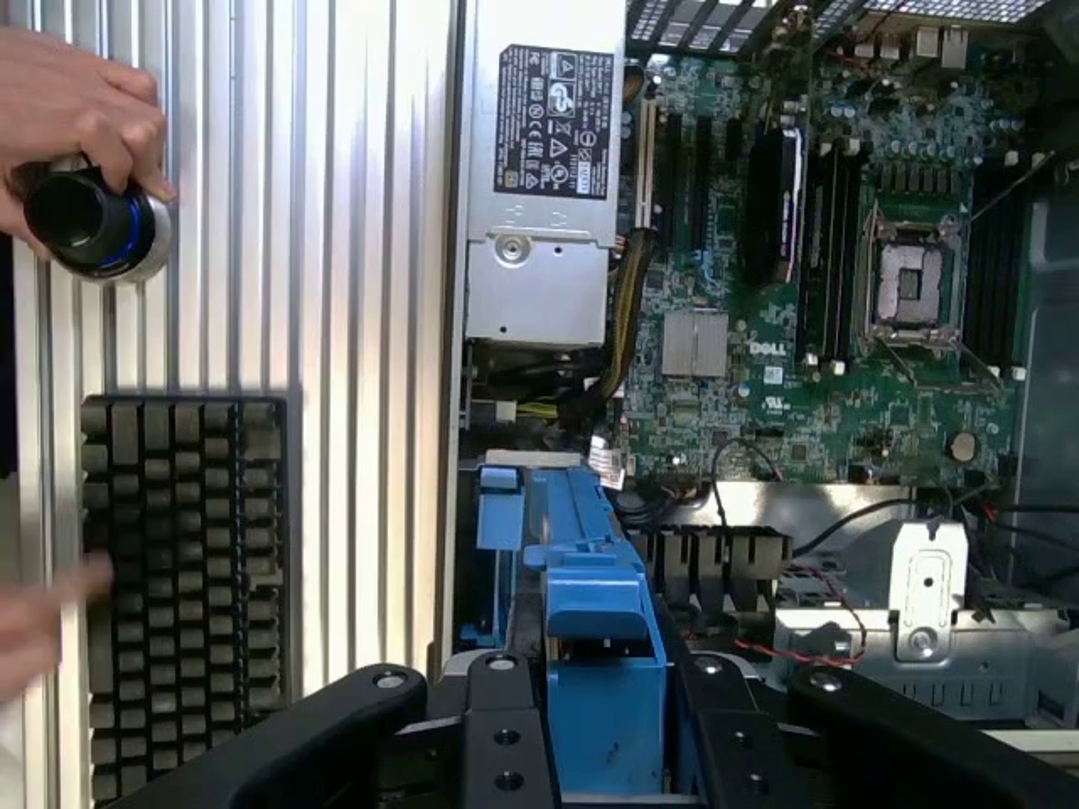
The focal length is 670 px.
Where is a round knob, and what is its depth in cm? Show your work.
Pixel: (93, 228)
Edges: (67, 268), (108, 189)
Size in pixels = √((108 − 67)² + (268 − 189)²) = 89 px
Real size ≈ 5.5 cm
Distance from the camera = focal length × real size ÷ size in pixels = 670 × 5.5 ÷ 89 = 41.4 cm
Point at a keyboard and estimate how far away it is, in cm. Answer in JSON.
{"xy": [187, 575], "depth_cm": 42.5}
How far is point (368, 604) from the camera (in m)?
0.475
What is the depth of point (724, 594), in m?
0.392
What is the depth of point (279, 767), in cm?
8.0
